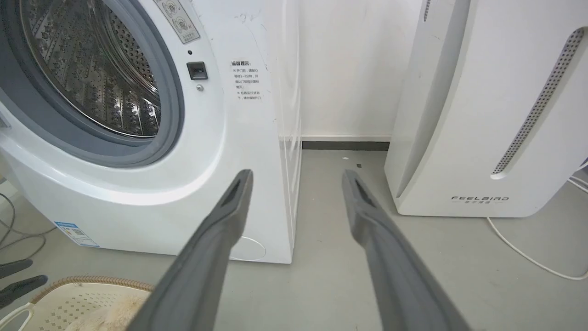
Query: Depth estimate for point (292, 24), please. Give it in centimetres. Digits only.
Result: 49.2
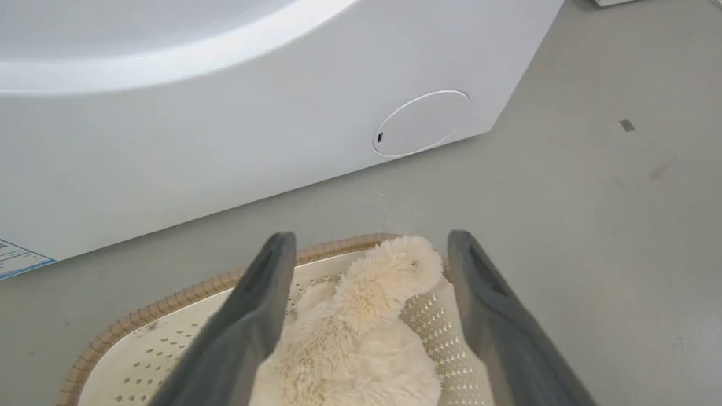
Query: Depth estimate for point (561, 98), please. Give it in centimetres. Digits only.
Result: 57.1
